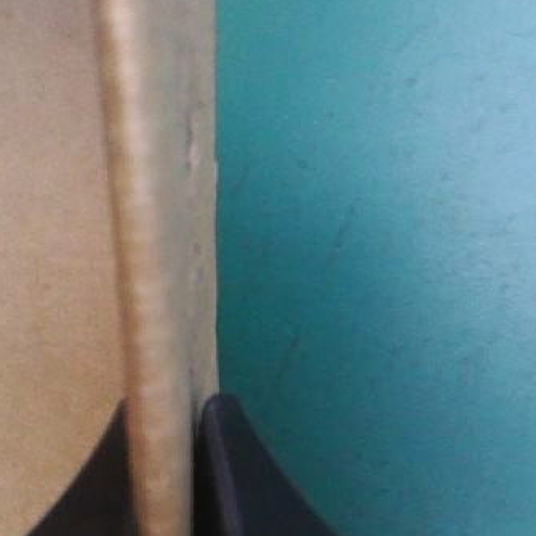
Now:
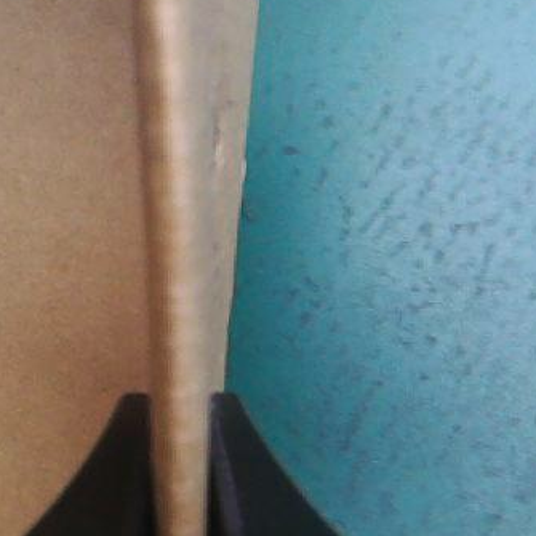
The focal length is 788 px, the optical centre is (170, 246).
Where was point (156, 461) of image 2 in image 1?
on the gripper
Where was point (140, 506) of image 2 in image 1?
on the gripper
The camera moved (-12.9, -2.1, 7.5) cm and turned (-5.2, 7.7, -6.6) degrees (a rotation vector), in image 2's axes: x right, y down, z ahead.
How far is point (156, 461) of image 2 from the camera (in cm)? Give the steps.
In image 1: it moves with the camera, so can't triangulate
Estimated depth ≈ 9.7 cm
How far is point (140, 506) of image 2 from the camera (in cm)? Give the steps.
In image 1: it moves with the camera, so can't triangulate
Estimated depth ≈ 8.7 cm
